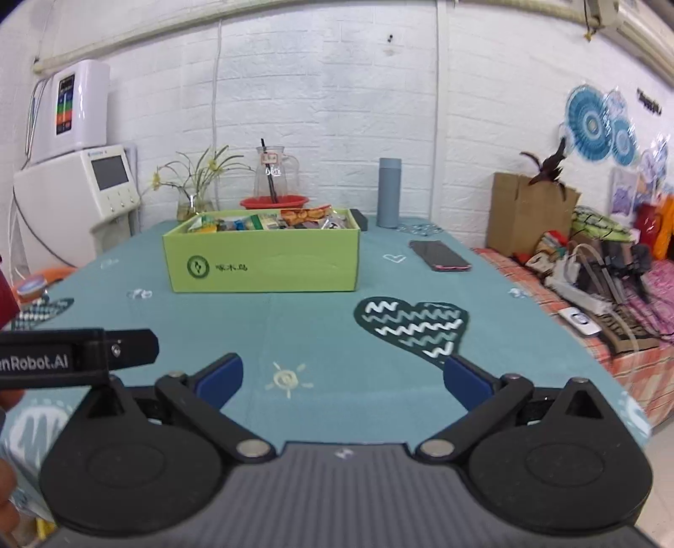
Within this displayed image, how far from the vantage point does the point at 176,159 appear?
825 millimetres

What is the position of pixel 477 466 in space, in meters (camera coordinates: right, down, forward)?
(0.024, 0.035, 0.048)

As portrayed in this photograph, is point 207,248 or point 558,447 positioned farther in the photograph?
point 207,248

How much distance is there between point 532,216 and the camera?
0.816 meters

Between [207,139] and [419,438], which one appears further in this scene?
[207,139]

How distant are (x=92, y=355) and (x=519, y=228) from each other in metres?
0.980

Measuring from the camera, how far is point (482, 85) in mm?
793

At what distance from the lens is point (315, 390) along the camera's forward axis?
0.264m

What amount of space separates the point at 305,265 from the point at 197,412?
14.28 inches

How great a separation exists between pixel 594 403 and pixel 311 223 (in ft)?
1.523

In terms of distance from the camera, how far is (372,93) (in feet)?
2.630

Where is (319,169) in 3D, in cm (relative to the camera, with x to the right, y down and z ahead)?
(-8.2, -32.7, 88.4)

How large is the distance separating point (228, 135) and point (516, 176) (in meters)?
0.862

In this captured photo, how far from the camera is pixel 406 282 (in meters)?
0.482

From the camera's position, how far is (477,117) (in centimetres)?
83.8

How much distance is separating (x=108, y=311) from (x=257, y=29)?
864 millimetres

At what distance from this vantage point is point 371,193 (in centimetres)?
92.2

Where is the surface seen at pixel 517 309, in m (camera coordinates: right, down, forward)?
(0.246, 0.042, 0.405)

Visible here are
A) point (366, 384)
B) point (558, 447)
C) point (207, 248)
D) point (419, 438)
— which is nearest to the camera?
point (558, 447)

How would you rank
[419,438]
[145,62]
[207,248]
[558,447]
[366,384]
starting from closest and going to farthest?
1. [558,447]
2. [419,438]
3. [366,384]
4. [207,248]
5. [145,62]

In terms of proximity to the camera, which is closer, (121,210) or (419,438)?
(419,438)

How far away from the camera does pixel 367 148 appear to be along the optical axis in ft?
2.844

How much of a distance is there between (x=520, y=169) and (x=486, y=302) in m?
0.749
